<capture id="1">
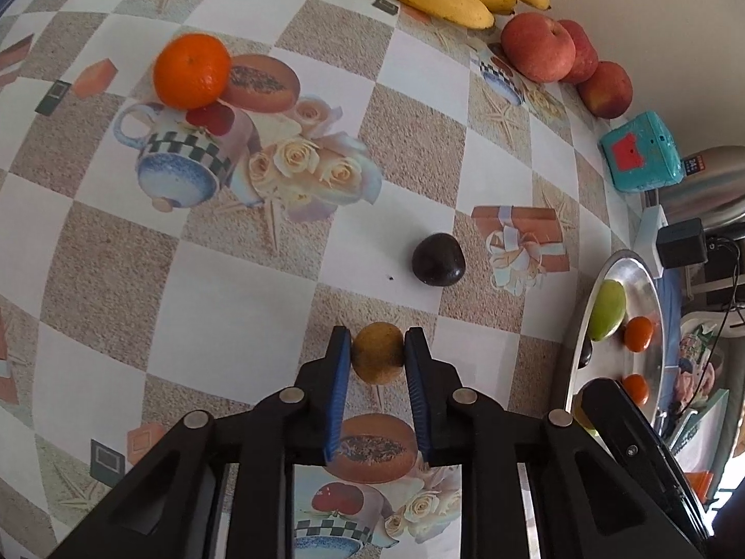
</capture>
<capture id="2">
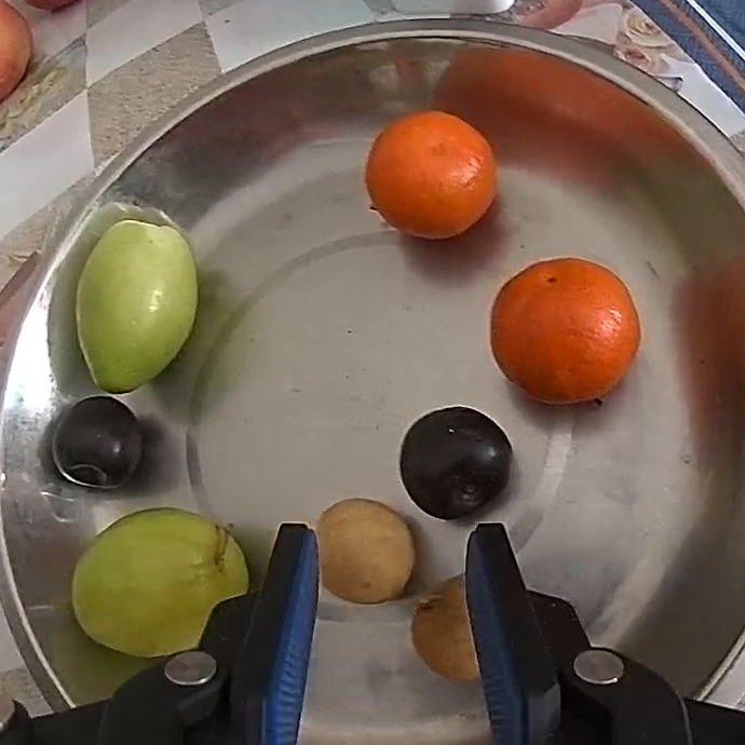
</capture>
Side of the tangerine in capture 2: right.
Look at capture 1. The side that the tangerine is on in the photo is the left.
